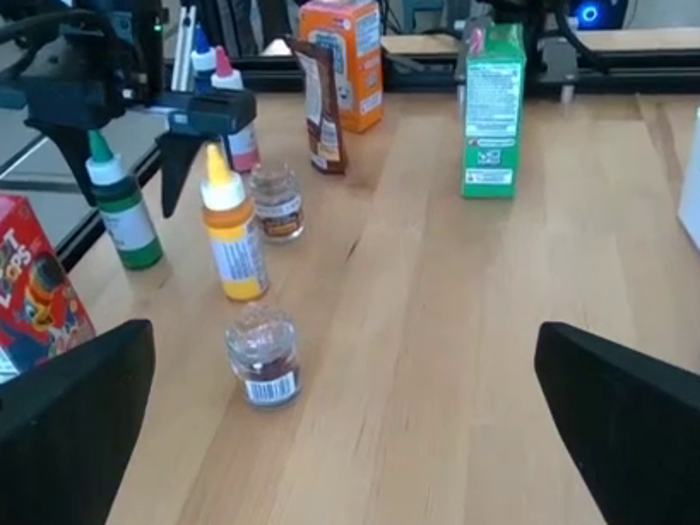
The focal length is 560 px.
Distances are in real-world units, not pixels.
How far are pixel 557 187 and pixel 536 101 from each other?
162 mm

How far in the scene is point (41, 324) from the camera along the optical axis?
32.6 centimetres

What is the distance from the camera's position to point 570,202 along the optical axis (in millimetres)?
466

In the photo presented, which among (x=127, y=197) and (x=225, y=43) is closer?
(x=127, y=197)

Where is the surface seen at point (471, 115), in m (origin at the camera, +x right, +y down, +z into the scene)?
(0.092, -0.113, 0.432)

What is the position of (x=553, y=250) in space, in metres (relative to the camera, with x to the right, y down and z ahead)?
(0.149, -0.009, 0.424)

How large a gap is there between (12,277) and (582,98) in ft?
1.840

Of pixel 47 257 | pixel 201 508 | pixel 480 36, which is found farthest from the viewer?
pixel 480 36

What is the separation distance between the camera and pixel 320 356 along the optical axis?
360 millimetres

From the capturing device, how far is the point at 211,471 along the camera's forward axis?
0.994 feet

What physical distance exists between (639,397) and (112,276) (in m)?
0.426

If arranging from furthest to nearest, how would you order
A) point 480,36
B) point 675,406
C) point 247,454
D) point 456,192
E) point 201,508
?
point 456,192 → point 480,36 → point 247,454 → point 201,508 → point 675,406

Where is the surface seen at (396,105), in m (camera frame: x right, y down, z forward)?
(0.050, -0.177, 0.628)

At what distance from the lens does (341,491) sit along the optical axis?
0.291 m

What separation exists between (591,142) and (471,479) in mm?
367

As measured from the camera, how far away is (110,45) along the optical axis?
1.060 feet

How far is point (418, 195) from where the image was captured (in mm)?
489

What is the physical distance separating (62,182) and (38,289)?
221.2cm

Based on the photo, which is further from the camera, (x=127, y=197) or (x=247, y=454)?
(x=127, y=197)

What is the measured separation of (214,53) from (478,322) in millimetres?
372

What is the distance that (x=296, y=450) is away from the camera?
310 mm

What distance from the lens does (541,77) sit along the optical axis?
0.598m

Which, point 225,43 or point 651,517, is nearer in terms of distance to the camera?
point 651,517
